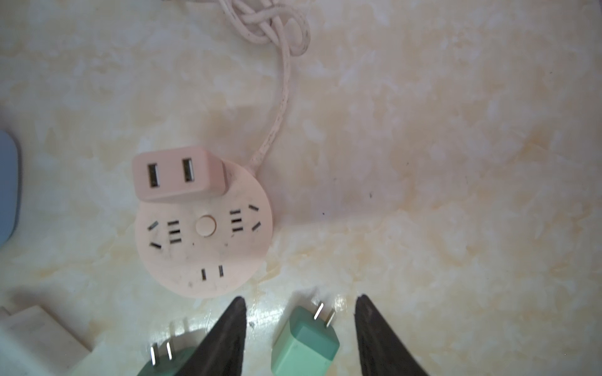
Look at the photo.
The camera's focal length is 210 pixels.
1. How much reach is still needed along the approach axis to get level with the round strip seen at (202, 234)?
Estimated 6.5 centimeters.
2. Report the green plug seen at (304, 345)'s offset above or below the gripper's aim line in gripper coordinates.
It's 9.1 centimeters down in the gripper's frame.
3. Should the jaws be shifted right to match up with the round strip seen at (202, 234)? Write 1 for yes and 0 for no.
0
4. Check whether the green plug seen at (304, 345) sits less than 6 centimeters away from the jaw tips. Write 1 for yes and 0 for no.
0
